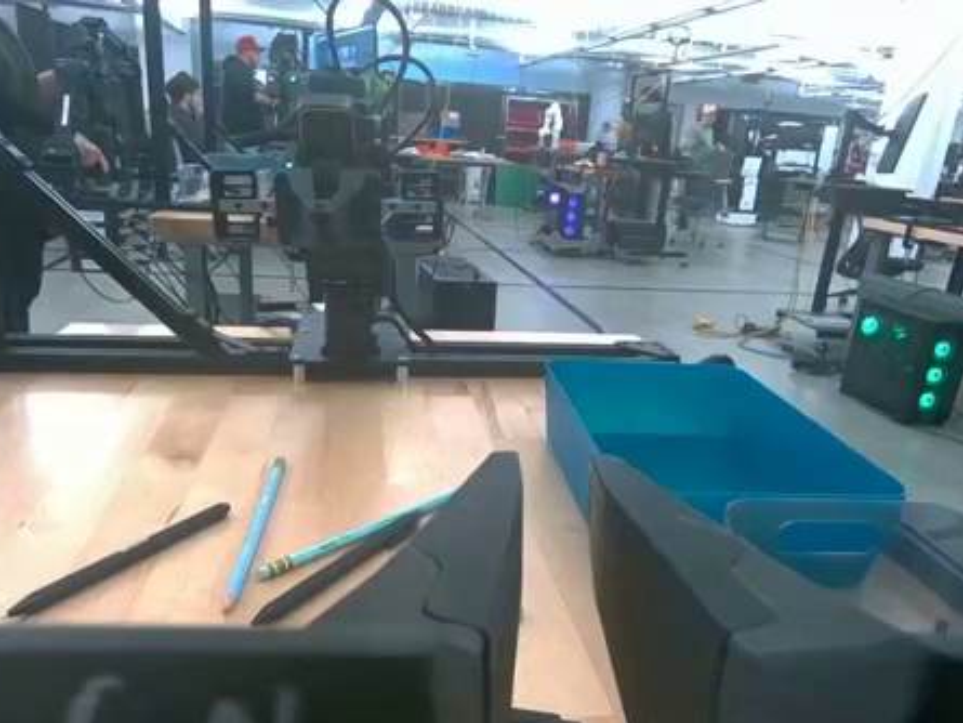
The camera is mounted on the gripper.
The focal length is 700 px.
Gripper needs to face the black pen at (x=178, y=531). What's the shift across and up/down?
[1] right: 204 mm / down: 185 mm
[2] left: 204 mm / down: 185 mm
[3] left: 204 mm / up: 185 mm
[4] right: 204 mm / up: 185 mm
2
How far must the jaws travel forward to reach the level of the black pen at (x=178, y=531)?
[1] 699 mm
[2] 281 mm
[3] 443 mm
2
